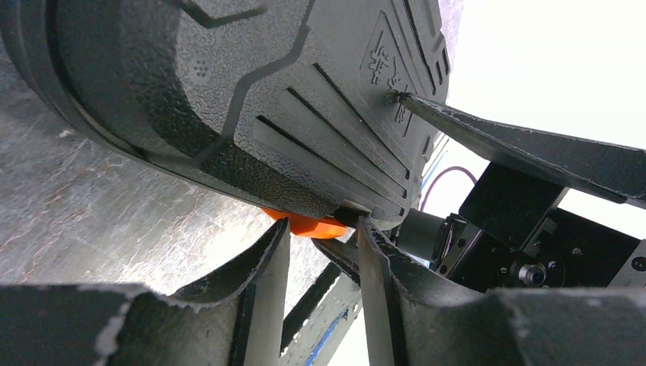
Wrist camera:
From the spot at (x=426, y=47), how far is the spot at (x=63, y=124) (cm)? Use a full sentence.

The real-world distance between the spot at (x=426, y=47) and the spot at (x=63, y=124) is approximately 16.9 cm.

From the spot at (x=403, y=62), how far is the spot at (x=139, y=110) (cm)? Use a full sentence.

The real-world distance between the spot at (x=403, y=62) and the spot at (x=139, y=110) is approximately 13.0 cm.

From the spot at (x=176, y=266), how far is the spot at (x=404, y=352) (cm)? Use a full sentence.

The real-world distance between the spot at (x=176, y=266) and the spot at (x=404, y=352) is approximately 13.0 cm.

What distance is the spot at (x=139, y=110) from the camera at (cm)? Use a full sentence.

The distance from the camera to the spot at (x=139, y=110) is 6.6 cm.

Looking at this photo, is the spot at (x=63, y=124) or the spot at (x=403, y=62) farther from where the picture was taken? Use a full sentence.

In terms of distance to the camera, between the spot at (x=63, y=124) and the spot at (x=403, y=62) the larger belongs to the spot at (x=403, y=62).

